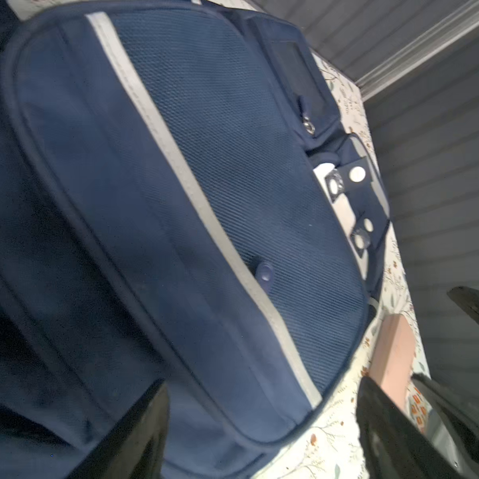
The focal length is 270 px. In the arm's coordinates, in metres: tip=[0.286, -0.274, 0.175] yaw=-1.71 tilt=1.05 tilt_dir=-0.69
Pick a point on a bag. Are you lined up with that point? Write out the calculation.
Bag: at (121, 163)
Going straight down, the gripper lands at: (194, 383)
Offset right in the picture ≈ -0.048 m
Offset up in the picture ≈ 0.086 m
Picture right, in the arm's axes = (cos(yaw), sin(yaw)) = (cos(-1.71), sin(-1.71)) = (-0.139, -0.990)
Picture up, in the arm's axes = (-sin(yaw), cos(yaw)) = (0.990, -0.139)
Move = offset right × picture right + offset up × picture up = -0.048 × (-0.139, -0.990) + 0.086 × (0.990, -0.139) = (0.092, 0.036) m
Goal = tip + move = (0.286, -0.274) + (0.092, 0.036) = (0.378, -0.238) m
Distance to move = √(0.092² + 0.036²) = 0.099 m
Lined up (within 0.02 m)? 0.099 ≥ 0.02, so no
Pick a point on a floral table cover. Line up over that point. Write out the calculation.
Floral table cover: at (318, 453)
Going straight down, the gripper lands at: (194, 383)
Offset right in the picture ≈ 0.236 m
Offset up in the picture ≈ -0.095 m
Picture right, in the arm's axes = (cos(yaw), sin(yaw)) = (cos(-1.71), sin(-1.71)) = (-0.139, -0.990)
Picture up, in the arm's axes = (-sin(yaw), cos(yaw)) = (0.990, -0.139)
Move = offset right × picture right + offset up × picture up = 0.236 × (-0.139, -0.990) + (-0.095) × (0.990, -0.139) = (-0.127, -0.220) m
Goal = tip + move = (0.286, -0.274) + (-0.127, -0.220) = (0.159, -0.494) m
Distance to move = √((-0.127)² + (-0.220)²) = 0.254 m
Lined up before moving (within 0.02 m)? 0.254 ≥ 0.02, so no
